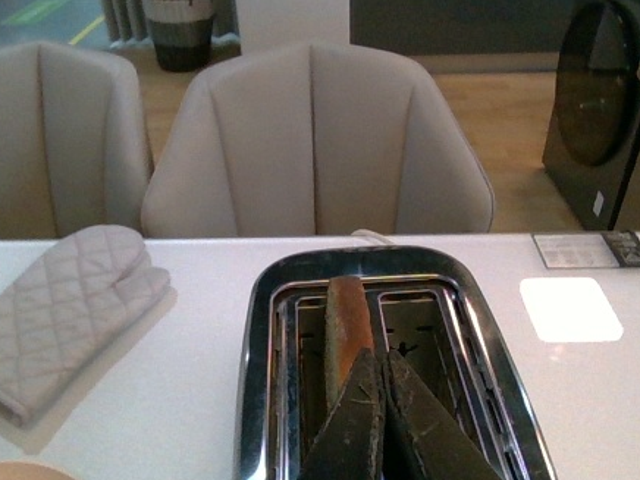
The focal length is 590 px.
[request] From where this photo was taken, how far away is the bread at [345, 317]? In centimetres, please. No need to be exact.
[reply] 31
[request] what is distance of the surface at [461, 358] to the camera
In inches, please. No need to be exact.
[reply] 13
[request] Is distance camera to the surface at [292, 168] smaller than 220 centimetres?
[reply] Yes.
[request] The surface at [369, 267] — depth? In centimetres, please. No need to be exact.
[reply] 40
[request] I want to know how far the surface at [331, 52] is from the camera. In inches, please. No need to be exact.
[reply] 35
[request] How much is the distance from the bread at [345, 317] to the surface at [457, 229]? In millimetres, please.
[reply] 567
